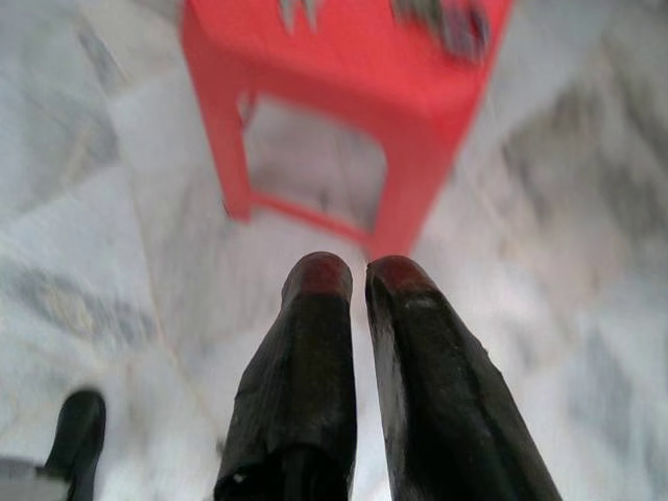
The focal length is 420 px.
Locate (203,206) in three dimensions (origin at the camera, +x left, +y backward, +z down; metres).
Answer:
(0.241, -0.774, -0.072)

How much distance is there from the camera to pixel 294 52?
1.136ft

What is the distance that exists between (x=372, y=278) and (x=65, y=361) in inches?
30.78

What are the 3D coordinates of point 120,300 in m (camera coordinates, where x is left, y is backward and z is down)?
(0.370, -0.728, 0.095)

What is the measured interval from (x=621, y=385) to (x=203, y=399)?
2.350 ft

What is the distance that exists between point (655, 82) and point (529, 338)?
61.9cm

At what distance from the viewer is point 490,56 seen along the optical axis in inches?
13.66

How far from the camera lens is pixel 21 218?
766 mm

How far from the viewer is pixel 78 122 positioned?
0.824m

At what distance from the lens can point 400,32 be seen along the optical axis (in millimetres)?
352

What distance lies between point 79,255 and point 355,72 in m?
0.641

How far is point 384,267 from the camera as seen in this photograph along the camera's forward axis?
0.309 feet

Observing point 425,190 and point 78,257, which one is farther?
point 78,257

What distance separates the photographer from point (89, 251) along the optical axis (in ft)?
2.461

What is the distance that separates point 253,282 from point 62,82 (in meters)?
0.575

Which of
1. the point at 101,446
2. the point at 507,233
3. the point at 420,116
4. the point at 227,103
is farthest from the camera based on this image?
the point at 507,233

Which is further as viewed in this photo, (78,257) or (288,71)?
(78,257)

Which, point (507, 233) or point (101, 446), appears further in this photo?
point (507, 233)

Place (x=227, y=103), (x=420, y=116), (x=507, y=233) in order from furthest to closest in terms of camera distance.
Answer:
(x=507, y=233) → (x=227, y=103) → (x=420, y=116)

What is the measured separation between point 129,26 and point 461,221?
78.9 cm

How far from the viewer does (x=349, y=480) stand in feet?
0.213

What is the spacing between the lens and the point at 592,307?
77.0 cm

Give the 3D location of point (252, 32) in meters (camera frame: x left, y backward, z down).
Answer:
(0.068, -0.350, -0.177)
